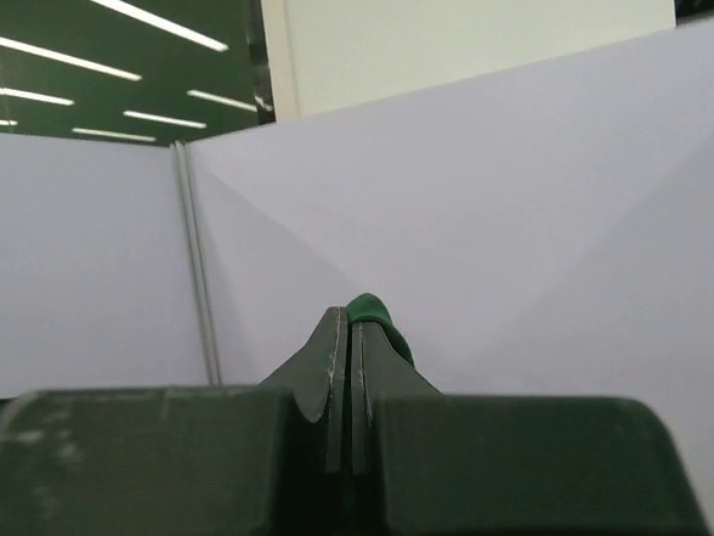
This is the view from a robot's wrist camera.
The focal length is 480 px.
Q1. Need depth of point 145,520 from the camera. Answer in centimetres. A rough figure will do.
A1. 3 centimeters

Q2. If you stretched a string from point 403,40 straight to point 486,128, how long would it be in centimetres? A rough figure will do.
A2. 30 centimeters

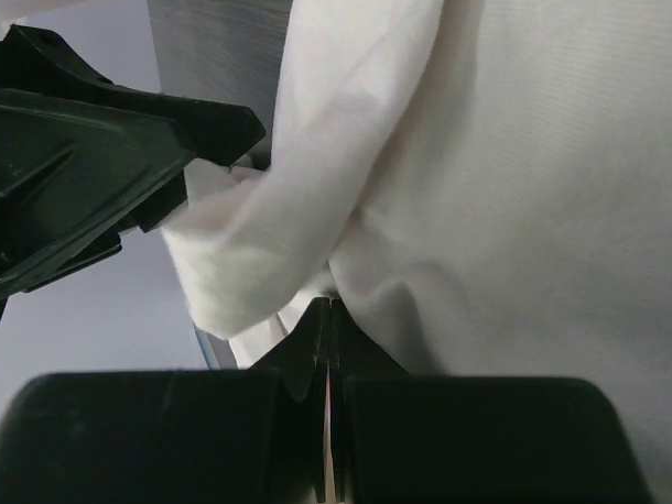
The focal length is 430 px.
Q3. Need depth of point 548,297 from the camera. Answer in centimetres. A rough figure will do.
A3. 7 centimeters

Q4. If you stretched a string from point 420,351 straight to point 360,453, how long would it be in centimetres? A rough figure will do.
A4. 8 centimeters

